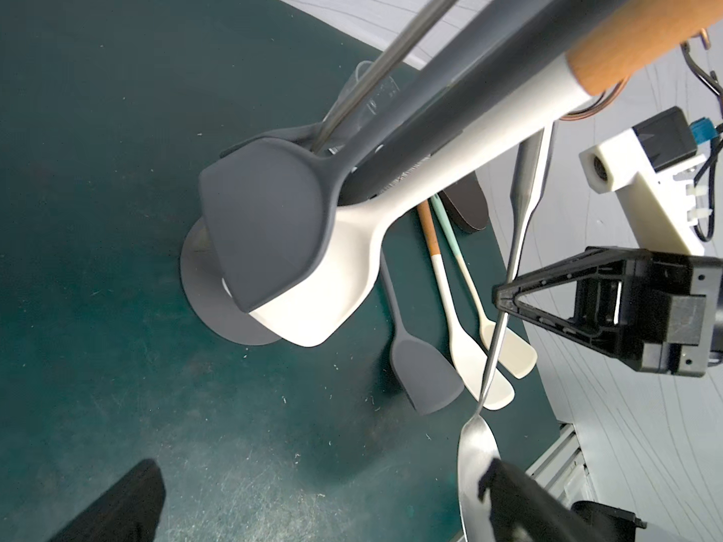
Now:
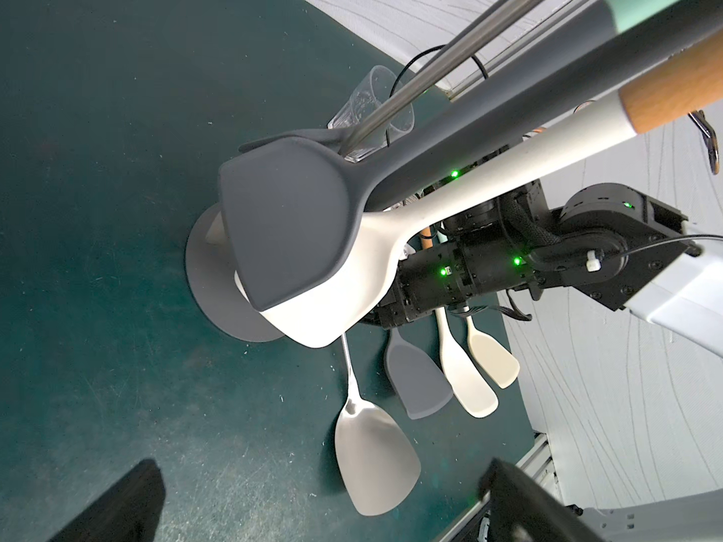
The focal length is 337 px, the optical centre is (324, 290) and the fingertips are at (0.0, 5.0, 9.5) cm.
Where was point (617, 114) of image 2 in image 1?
[566, 78]
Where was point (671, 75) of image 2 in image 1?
[613, 32]
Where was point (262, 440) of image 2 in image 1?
[266, 442]
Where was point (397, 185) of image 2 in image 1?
[369, 176]
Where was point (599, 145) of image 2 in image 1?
[553, 112]
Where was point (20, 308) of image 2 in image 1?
[22, 325]
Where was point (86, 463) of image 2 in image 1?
[90, 471]
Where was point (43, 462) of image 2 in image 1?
[49, 471]
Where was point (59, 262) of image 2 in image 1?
[57, 280]
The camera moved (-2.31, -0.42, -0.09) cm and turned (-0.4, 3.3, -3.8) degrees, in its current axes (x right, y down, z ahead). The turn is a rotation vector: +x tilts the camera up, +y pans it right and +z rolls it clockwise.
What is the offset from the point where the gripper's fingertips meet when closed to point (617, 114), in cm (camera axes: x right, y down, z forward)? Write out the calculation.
In image 1: (566, 78)
Lens distortion: small
Without the rotation = (566, 78) rotated by (0.4, -3.3, 3.8) degrees = (552, 98)
Shift in x = 552 − 617 = -65 px
Pixels from centre = 552 − 324 = 228 px
Depth = (focal length × move right − pixels from centre × move ahead) / shift = (337 × (-2.31) − 228 × (-0.09)) / (-65) = (-778.47 − (-20.52)) / (-65) = -757.95 / (-65) = 11.7 cm
Right of the camera ≈ 10.2 cm
Down from the camera ≈ -5.7 cm
From the fingertips = (right, down, depth) − fingertips = (10.2, -5.7, 11.7) − (0.0, 5.0, 9.5) = (10.2, -10.7, 2.2) cm
Between the fingers? no
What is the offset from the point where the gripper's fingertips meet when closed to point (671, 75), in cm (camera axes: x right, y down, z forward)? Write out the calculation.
In image 1: (613, 32)
Lens distortion: small
Without the rotation = (613, 32) rotated by (0.4, -3.3, 3.8) degrees = (598, 59)
Shift in x = 598 − 671 = -73 px
Pixels from centre = 598 − 324 = 274 px
Depth = (focal length × move right − pixels from centre × move ahead) / shift = (337 × (-2.31) − 274 × (-0.09)) / (-73) = (-778.47 − (-24.66)) / (-73) = -753.81 / (-73) = 10.3 cm
Right of the camera ≈ 10.7 cm
Down from the camera ≈ -6.2 cm
From the fingertips = (right, down, depth) − fingertips = (10.7, -6.2, 10.3) − (0.0, 5.0, 9.5) = (10.7, -11.2, 0.8) cm
Between the fingers? no
